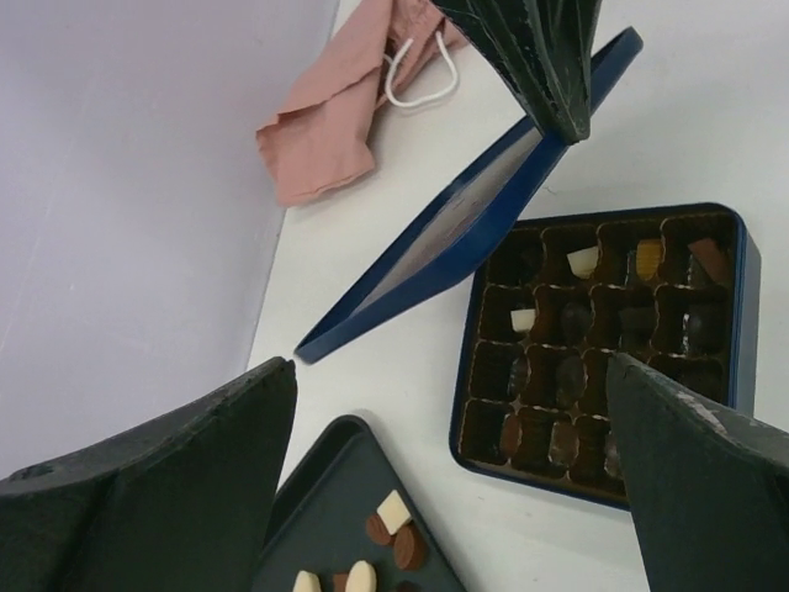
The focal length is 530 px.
Q: Judged from the camera's view, is the sentence 'the brown gridded liner is not on the gripper's right' false or true?
[1] false [2] true
A: 1
Q: Which edge of the photo, right or left, is the brown gridded liner nearer to?
[1] left [2] right
A: 2
